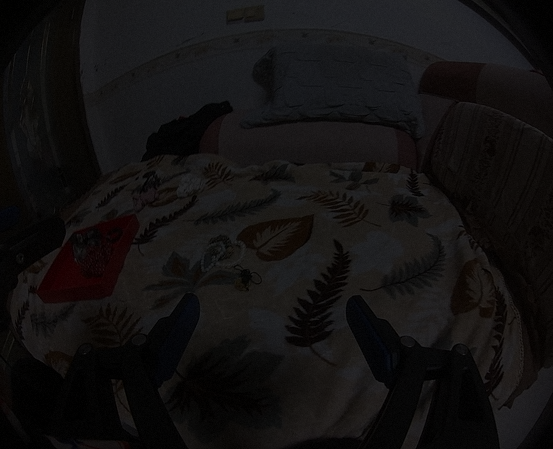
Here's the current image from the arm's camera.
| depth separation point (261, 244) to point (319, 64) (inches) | 6 |
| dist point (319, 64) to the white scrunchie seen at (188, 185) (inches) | 25 |
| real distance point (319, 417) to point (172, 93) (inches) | 48 |
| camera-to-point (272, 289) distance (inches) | 12 |
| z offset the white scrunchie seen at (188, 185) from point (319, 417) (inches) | 15 |
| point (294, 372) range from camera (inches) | 8 |
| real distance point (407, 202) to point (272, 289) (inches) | 16 |
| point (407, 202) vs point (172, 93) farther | point (172, 93) |
